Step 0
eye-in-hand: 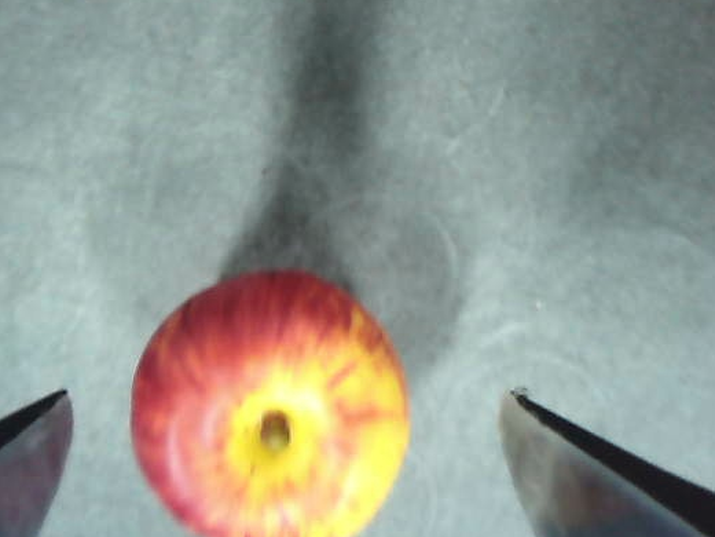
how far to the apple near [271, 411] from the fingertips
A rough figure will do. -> 18 mm
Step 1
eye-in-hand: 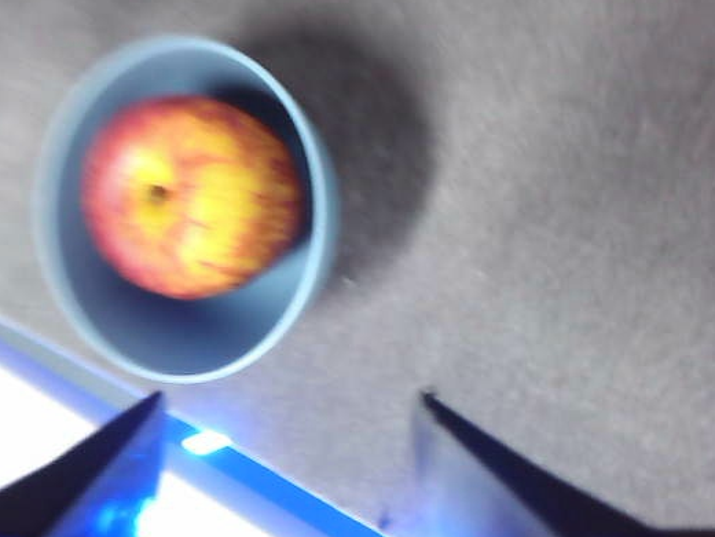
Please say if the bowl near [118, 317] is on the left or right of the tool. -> left
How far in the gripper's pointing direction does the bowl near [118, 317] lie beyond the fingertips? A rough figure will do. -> 109 mm
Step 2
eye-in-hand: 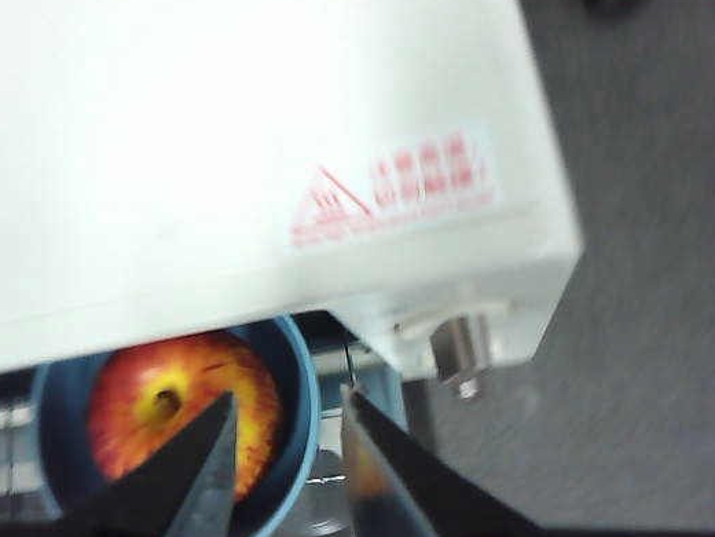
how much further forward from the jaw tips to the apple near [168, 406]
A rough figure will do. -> 80 mm
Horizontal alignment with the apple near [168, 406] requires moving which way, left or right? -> left
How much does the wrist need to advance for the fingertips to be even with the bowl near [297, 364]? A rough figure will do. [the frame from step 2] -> 98 mm
